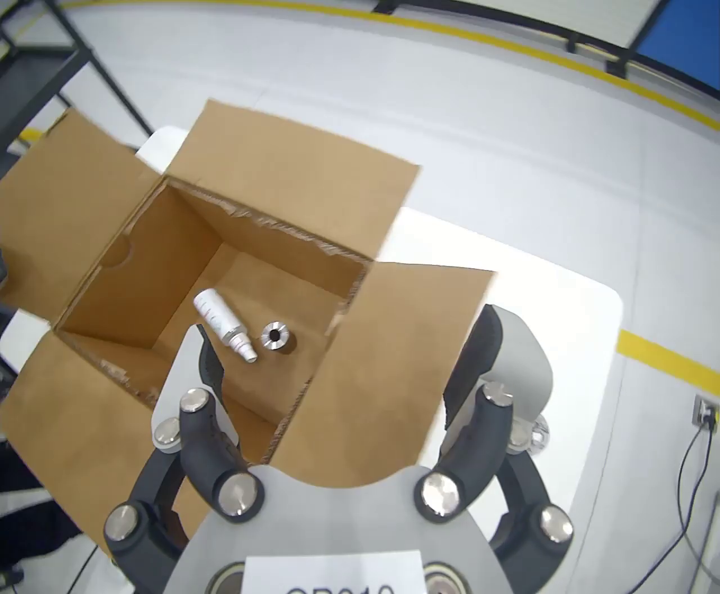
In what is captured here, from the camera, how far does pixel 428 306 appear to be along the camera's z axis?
21.2cm

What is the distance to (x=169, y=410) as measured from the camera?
0.082 meters

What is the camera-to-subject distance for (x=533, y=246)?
1.154m

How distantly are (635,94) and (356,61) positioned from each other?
168.9 centimetres

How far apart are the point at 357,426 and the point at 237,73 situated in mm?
2155

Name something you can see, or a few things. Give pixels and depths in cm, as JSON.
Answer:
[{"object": "bottle", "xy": [220, 318], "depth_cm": 39.1}]

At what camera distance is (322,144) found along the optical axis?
31.3cm

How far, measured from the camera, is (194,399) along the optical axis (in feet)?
0.264

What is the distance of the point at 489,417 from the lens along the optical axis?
0.231 ft

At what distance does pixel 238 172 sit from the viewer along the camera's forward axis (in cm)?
32.1

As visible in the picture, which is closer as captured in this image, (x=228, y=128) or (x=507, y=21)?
(x=228, y=128)

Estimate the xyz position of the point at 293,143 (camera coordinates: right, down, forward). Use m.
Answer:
(-0.077, -0.177, 0.318)

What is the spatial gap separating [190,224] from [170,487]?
0.416 m

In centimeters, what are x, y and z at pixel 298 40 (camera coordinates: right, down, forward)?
(-39.3, -166.2, 169.2)

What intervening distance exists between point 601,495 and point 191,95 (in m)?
2.680

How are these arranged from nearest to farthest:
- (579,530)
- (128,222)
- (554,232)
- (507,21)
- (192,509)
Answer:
(192,509)
(128,222)
(579,530)
(554,232)
(507,21)

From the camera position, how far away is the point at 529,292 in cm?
42.3

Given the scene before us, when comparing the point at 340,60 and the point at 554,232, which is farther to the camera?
the point at 340,60
